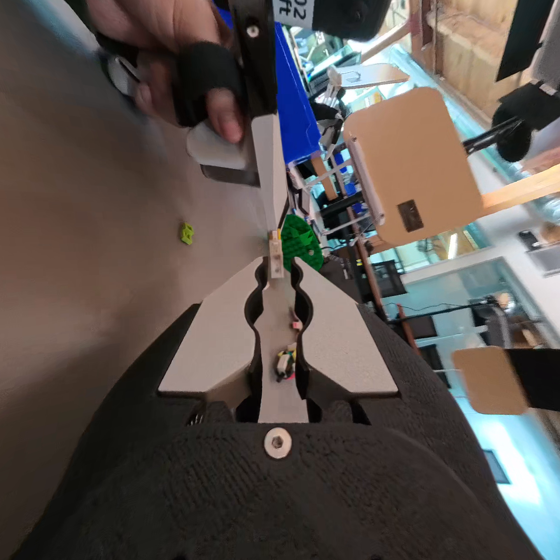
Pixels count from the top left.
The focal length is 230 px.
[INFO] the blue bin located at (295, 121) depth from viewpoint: 32 cm.
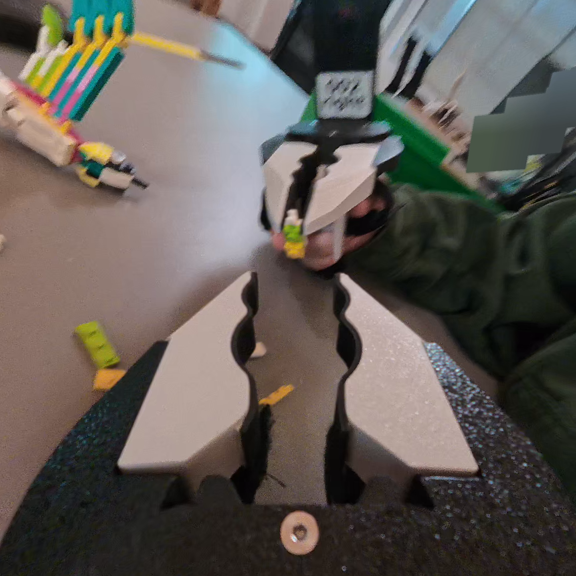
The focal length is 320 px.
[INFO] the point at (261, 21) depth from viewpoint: 387 cm.
